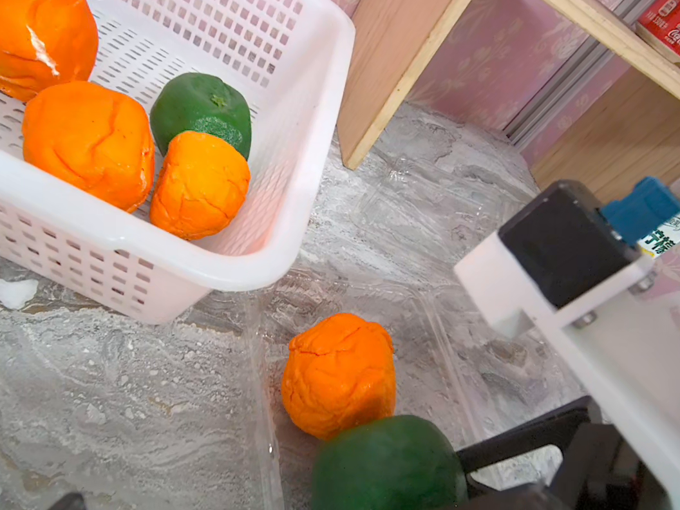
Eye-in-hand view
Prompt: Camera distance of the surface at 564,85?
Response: Approximately 77.6 cm

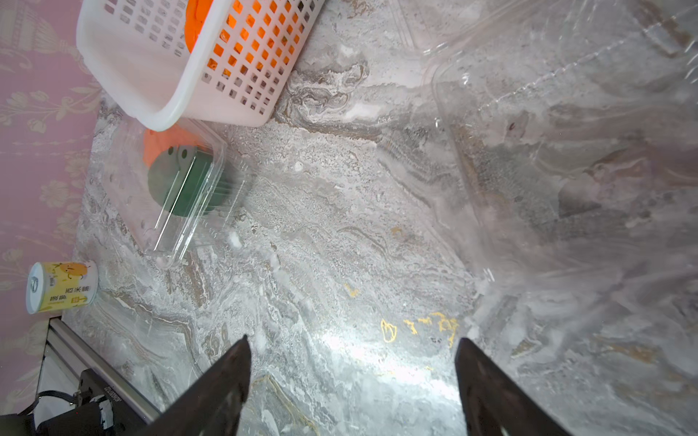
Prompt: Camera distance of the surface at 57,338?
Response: Approximately 48.7 cm

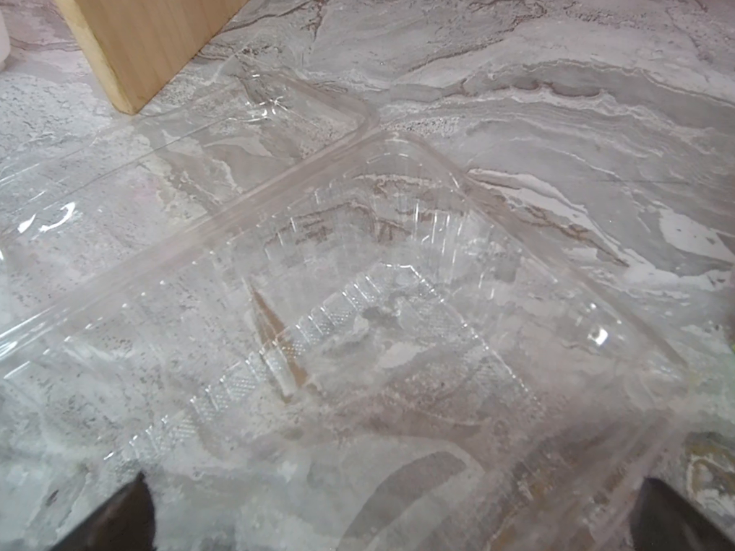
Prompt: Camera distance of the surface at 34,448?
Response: Approximately 18.4 cm

